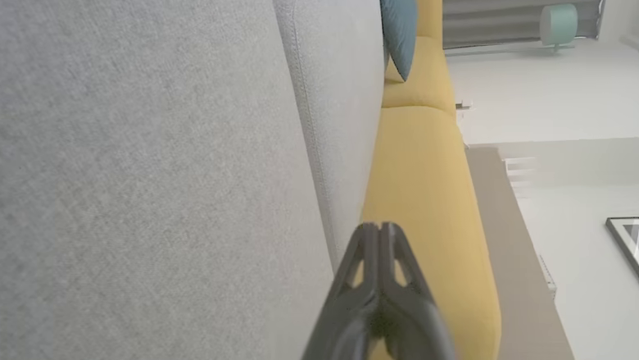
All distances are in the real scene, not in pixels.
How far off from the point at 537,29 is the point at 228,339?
13.108ft

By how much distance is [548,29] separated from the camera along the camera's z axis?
3.030 metres

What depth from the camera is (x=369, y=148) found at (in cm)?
104.8

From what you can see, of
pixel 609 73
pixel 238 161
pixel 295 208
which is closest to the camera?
pixel 238 161

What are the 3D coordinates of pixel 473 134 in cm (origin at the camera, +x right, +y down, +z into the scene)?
(81.8, -24.6, 204.9)

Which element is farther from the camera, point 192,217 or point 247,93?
point 247,93

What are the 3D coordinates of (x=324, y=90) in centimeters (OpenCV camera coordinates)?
(1.0, -14.4, 65.8)

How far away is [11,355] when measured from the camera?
137 mm

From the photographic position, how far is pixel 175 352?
208 mm

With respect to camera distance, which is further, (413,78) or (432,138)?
(413,78)

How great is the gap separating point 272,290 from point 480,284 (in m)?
0.662

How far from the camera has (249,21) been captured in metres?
0.322

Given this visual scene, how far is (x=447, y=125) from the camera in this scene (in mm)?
1552

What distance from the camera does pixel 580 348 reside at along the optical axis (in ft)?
3.934

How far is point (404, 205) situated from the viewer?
3.558 ft

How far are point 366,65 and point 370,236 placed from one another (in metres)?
0.989

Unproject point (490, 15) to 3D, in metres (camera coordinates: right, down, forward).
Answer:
(1.507, -1.465, 3.421)

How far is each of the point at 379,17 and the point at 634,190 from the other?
5.168 feet

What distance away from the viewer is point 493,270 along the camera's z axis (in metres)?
1.208

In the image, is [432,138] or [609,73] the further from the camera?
[609,73]

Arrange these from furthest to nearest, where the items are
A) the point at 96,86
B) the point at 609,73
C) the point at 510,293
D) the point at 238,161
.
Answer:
1. the point at 609,73
2. the point at 510,293
3. the point at 238,161
4. the point at 96,86

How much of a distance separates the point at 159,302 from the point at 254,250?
0.324 feet

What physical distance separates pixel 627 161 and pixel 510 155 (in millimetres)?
596
